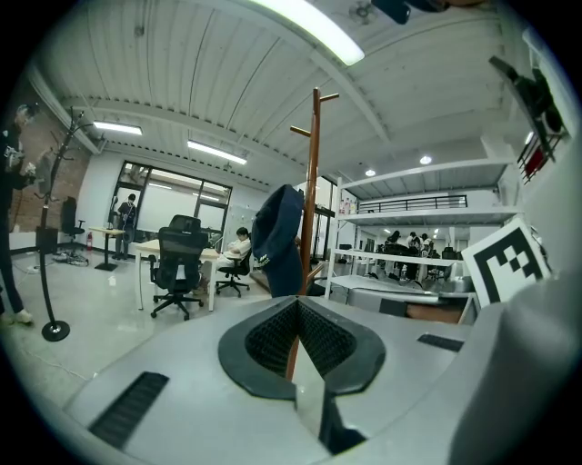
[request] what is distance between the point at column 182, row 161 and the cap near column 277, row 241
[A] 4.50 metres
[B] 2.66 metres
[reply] [A]
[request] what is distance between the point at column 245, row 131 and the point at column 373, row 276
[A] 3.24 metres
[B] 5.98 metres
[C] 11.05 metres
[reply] [A]
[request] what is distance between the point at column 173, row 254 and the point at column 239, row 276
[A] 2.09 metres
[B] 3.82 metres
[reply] [A]
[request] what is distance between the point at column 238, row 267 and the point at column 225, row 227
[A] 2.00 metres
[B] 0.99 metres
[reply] [A]
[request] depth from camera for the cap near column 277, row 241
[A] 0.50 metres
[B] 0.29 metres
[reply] [B]
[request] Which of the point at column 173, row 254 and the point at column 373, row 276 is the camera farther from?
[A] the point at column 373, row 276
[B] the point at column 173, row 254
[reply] [A]
